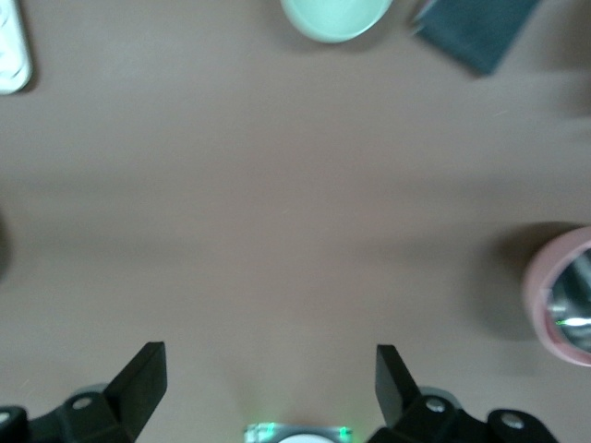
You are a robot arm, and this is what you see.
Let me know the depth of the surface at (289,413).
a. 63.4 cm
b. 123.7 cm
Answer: a.
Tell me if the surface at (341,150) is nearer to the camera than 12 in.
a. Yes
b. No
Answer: b.
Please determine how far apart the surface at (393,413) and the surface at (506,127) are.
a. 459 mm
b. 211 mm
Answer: a.
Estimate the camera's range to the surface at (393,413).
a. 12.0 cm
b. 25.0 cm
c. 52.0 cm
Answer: a.
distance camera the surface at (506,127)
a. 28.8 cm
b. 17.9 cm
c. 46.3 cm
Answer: c.
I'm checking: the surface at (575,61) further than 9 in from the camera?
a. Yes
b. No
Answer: a.
